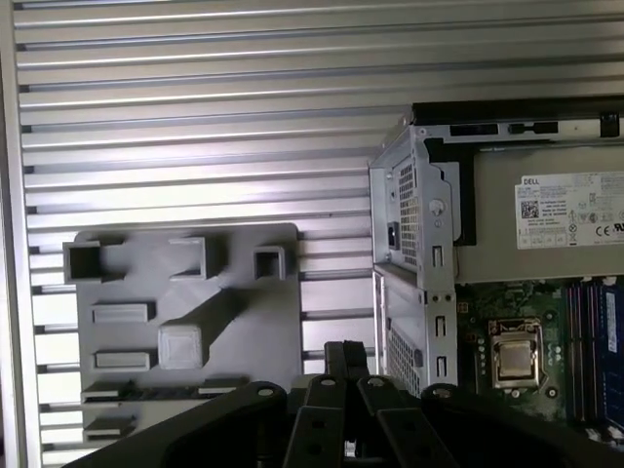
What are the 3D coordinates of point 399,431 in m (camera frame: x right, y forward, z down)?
(0.019, 0.086, 0.043)

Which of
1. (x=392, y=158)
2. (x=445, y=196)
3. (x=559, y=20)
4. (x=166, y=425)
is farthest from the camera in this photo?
(x=559, y=20)

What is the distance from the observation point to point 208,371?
0.37 meters

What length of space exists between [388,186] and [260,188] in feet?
0.40

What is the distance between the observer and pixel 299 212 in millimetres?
376

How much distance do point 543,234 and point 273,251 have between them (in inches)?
7.99

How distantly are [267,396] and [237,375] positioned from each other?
0.29 meters

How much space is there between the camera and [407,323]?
25.0 cm

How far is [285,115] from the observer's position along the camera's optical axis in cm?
37.3

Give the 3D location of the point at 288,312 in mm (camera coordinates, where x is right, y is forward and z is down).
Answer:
(-24, 374, 72)

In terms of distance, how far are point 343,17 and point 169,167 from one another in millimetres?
223

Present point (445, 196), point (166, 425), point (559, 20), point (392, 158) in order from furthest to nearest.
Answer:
point (559, 20), point (392, 158), point (445, 196), point (166, 425)

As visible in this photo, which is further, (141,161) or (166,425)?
(141,161)

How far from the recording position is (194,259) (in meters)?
0.37

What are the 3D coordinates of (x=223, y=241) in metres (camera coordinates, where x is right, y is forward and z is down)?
(-0.086, 0.372, 0.003)

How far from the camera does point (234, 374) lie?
1.227 feet

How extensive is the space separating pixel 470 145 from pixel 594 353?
0.28 meters

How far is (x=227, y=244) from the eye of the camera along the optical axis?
37.1 cm

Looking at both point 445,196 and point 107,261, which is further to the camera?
point 107,261

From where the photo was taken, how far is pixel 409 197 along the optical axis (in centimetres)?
28.3

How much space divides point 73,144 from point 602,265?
0.45 m

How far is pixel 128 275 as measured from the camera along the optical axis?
0.37 meters

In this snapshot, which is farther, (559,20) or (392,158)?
(559,20)
